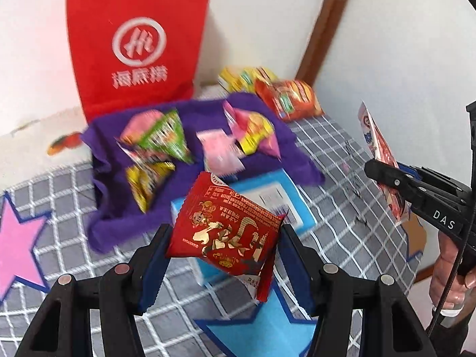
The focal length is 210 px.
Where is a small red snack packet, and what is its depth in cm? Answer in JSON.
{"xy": [222, 229], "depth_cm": 9.7}
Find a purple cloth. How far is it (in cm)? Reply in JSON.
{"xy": [117, 219], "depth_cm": 20.6}
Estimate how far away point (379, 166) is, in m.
0.15
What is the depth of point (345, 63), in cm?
52.7
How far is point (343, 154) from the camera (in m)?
0.43
